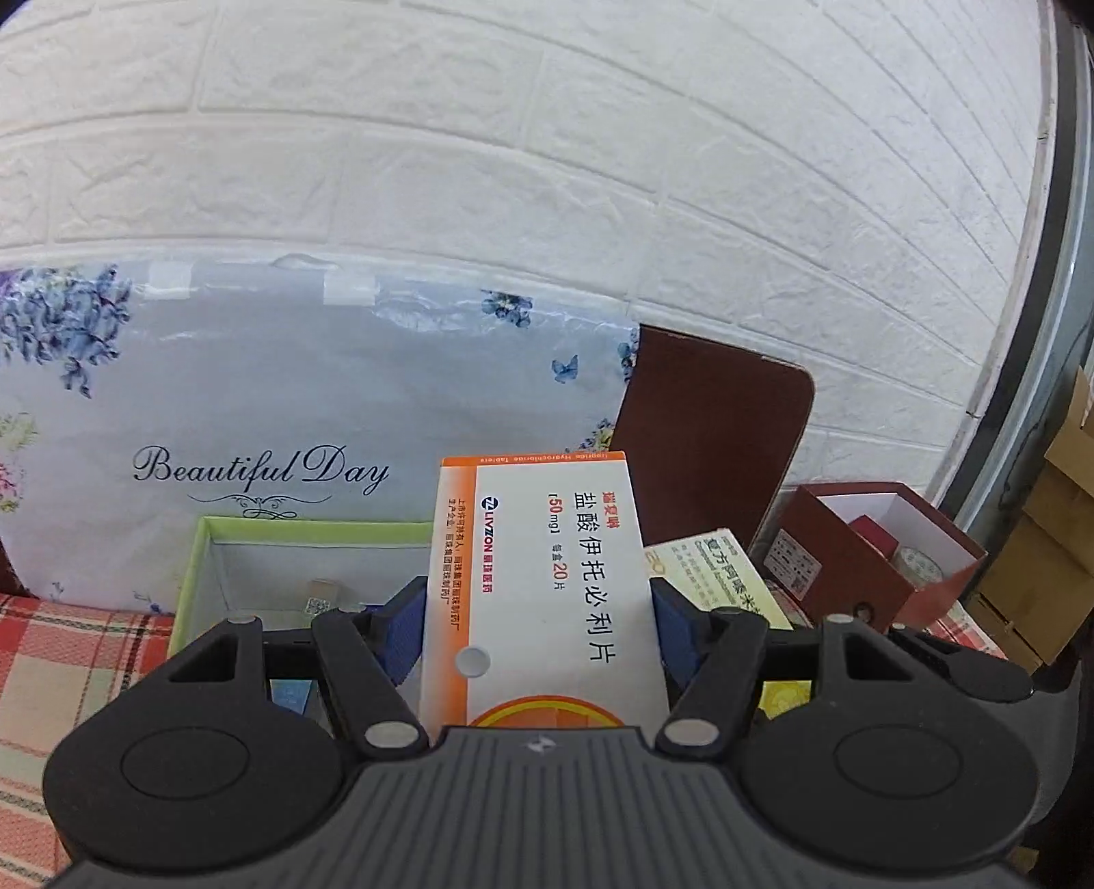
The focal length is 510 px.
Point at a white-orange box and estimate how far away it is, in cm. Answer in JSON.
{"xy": [541, 589], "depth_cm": 14.0}
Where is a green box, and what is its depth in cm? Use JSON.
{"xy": [206, 548], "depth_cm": 27.2}
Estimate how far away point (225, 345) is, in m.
0.24
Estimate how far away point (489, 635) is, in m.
0.13
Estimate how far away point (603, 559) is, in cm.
14.7
